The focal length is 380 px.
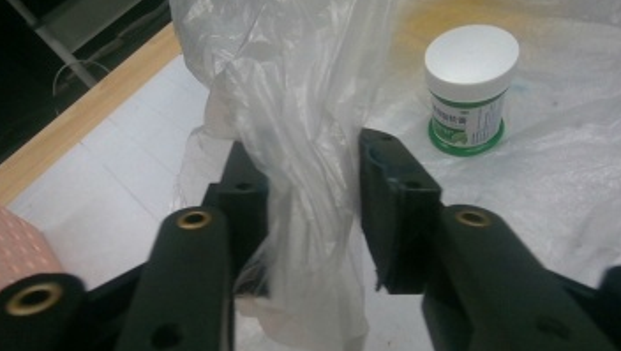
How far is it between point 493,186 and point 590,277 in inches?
2.22

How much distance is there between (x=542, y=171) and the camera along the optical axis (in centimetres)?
19.5

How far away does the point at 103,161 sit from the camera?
293 mm

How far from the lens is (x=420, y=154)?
0.719ft

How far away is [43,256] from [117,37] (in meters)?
1.560

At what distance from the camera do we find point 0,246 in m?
0.189

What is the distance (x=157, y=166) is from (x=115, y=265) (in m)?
0.076

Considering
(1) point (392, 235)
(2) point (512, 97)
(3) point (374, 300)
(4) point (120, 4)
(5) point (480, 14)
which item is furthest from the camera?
(4) point (120, 4)

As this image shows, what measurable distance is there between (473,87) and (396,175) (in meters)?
0.108

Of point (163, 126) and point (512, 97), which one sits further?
point (163, 126)

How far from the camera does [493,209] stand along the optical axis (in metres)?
0.191

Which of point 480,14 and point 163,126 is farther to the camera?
point 163,126

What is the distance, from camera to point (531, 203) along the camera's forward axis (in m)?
0.187

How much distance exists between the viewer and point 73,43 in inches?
53.57

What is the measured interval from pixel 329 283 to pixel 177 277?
4.1 cm

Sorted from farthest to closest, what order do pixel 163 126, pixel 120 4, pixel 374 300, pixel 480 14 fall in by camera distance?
pixel 120 4
pixel 163 126
pixel 480 14
pixel 374 300

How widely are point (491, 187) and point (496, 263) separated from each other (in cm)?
14.8

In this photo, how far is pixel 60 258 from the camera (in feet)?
0.813

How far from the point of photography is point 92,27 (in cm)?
139.9

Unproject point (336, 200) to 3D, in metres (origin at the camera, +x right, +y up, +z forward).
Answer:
(0.006, -0.006, 0.093)

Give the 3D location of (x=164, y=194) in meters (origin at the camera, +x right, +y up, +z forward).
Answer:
(-0.099, -0.013, 0.255)

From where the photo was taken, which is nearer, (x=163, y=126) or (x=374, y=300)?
(x=374, y=300)

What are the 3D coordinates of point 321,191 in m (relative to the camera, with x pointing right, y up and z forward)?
(0.003, -0.004, 0.092)
